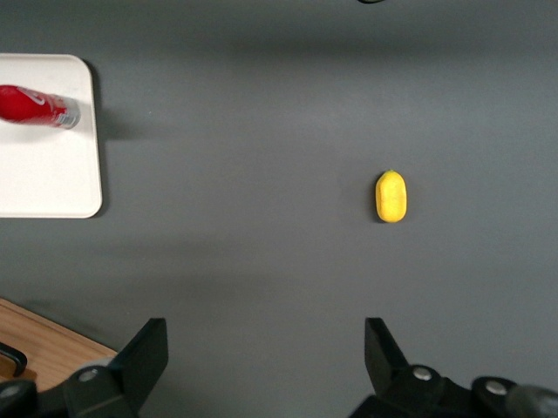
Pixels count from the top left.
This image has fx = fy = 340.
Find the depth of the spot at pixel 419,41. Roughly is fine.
The camera is 54 cm from the spot at pixel 419,41.
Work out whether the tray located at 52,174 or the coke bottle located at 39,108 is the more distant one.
The tray is further.
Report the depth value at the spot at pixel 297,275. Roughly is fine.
Around 61 cm.
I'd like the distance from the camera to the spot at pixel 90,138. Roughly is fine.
About 56 cm from the camera.
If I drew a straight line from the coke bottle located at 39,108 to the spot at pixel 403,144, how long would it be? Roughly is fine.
roughly 55 cm
